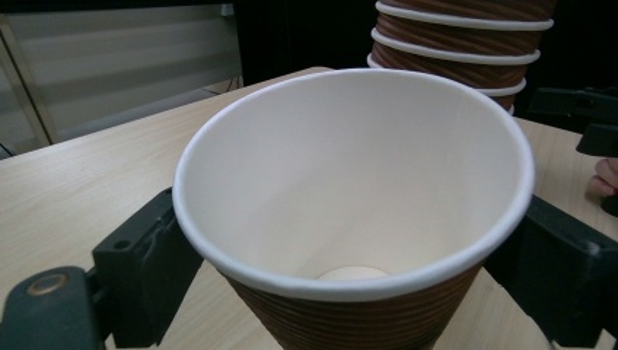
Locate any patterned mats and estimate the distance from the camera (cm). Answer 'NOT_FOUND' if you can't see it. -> NOT_FOUND
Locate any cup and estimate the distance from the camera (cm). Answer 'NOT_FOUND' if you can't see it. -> (350, 181), 12.6 cm
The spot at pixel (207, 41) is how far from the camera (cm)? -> 155.6
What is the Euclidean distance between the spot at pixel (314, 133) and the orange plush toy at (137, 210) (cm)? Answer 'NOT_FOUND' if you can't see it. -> NOT_FOUND
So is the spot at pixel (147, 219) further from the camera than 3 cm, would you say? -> Yep.
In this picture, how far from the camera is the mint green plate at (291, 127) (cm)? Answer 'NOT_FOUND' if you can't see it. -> NOT_FOUND
